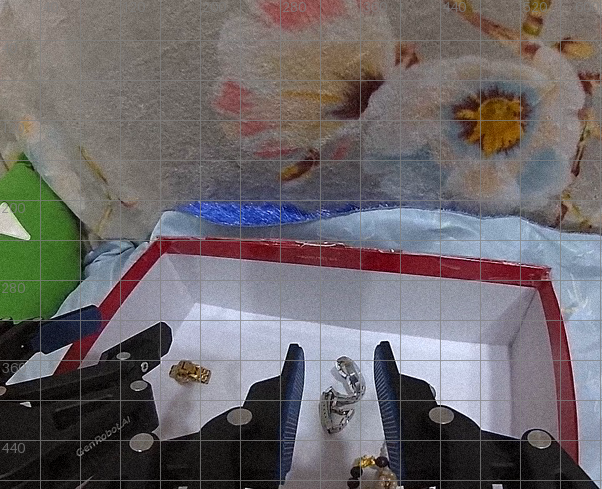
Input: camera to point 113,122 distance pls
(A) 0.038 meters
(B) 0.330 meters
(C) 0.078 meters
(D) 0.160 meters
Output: B
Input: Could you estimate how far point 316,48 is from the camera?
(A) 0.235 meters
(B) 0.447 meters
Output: A
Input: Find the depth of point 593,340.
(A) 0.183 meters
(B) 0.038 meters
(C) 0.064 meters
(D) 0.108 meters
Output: A
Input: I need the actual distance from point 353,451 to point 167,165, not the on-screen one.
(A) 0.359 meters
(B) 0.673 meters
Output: A
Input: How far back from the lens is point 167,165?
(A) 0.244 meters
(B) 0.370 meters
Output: B
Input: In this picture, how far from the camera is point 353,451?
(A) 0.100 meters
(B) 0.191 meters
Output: B
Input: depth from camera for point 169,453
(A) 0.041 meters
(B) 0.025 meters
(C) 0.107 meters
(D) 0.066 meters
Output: D
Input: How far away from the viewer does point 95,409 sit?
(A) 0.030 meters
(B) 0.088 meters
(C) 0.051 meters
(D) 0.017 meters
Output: B
